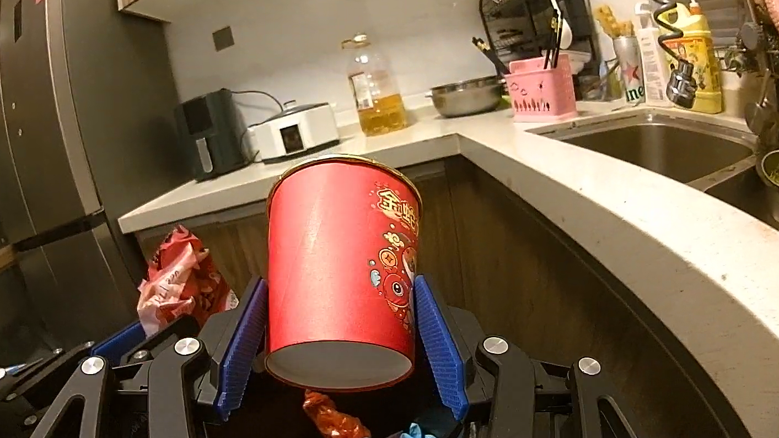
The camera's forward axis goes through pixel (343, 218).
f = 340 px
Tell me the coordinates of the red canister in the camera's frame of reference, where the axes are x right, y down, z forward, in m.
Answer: (0.001, 0.006, 0.121)
